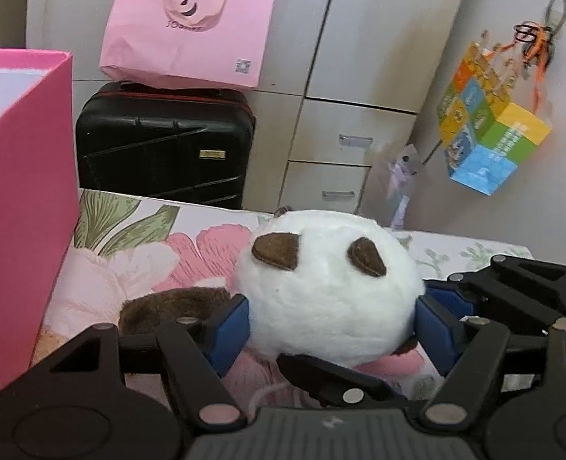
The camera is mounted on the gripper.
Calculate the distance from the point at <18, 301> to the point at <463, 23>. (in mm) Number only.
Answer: 1052
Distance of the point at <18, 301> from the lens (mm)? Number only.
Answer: 141
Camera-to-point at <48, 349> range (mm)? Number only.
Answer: 160
